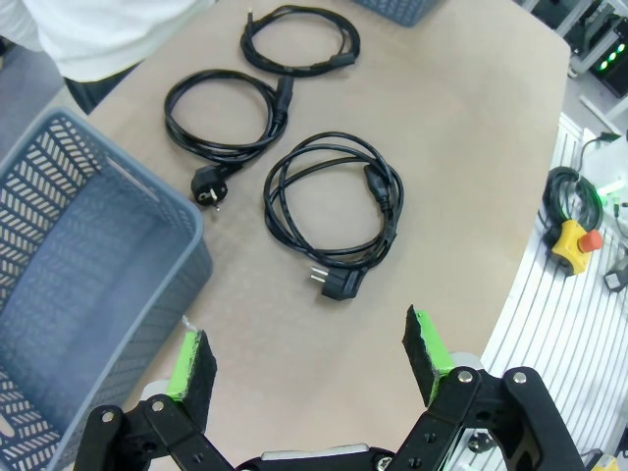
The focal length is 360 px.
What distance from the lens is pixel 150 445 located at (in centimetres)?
8.9

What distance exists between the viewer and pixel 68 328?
12.84 inches

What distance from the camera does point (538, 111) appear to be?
49.9 cm

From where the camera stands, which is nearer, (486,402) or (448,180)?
(486,402)

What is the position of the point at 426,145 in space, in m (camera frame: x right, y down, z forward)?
(0.146, -0.126, 0.444)

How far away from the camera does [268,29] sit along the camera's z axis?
47.2cm

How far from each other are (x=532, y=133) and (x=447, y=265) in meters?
0.289

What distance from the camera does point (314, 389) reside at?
34.8cm

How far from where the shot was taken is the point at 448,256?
0.405 metres

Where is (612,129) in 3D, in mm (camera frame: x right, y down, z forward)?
(1665, -628, 1417)

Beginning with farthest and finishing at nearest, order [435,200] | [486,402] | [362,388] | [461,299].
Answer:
[435,200]
[461,299]
[362,388]
[486,402]

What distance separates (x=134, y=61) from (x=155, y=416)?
534 mm

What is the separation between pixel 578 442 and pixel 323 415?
1.935ft

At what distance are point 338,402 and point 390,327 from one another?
9.9 centimetres

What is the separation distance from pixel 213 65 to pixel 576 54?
2179 millimetres

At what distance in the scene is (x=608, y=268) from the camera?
59.8 centimetres

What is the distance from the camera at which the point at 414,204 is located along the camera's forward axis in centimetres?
41.8

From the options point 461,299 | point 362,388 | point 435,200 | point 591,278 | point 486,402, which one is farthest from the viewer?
point 591,278

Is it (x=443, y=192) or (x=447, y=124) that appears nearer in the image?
(x=443, y=192)

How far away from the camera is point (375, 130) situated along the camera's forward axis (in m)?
0.440

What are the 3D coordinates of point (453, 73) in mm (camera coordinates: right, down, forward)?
(218, -265, 491)

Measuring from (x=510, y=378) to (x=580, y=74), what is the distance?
2.286 metres

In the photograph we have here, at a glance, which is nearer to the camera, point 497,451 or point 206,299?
point 206,299
